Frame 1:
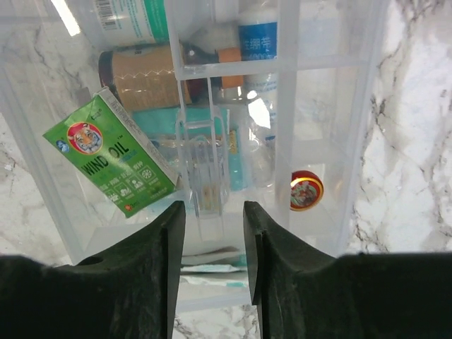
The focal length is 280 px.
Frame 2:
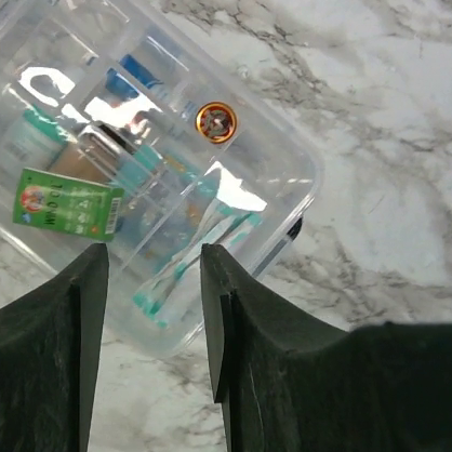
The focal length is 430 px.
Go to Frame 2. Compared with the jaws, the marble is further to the right in the image.
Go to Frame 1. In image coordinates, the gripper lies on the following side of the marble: left.
